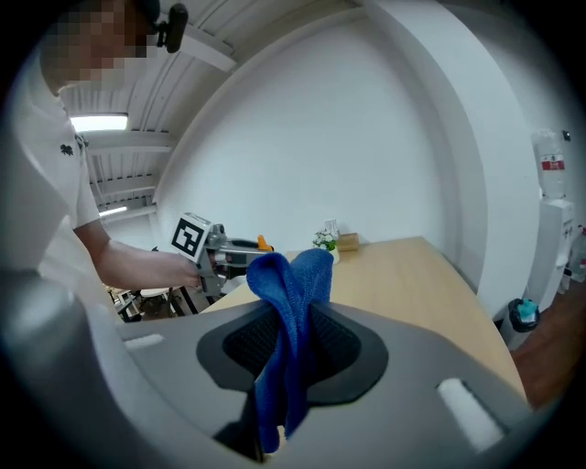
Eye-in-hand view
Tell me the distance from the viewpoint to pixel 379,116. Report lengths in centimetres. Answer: I'd say 61.2 centimetres.
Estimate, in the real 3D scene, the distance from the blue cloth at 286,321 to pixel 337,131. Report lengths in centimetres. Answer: Roughly 102.2 centimetres in a straight line.
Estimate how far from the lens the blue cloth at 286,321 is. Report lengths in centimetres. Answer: About 8.5 centimetres.
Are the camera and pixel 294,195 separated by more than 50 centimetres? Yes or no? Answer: yes
